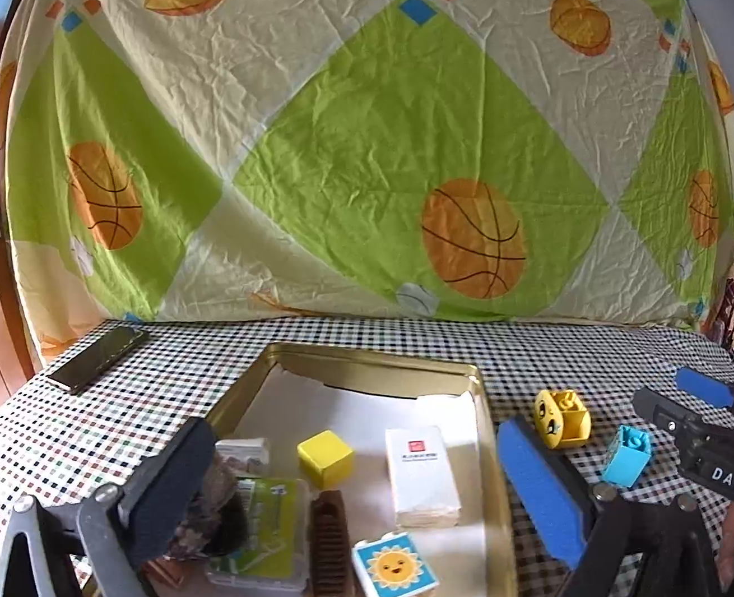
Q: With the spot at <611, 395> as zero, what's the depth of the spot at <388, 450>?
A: -10.1 cm
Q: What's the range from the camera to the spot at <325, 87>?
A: 34.7 cm
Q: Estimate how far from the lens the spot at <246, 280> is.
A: 44.8 cm
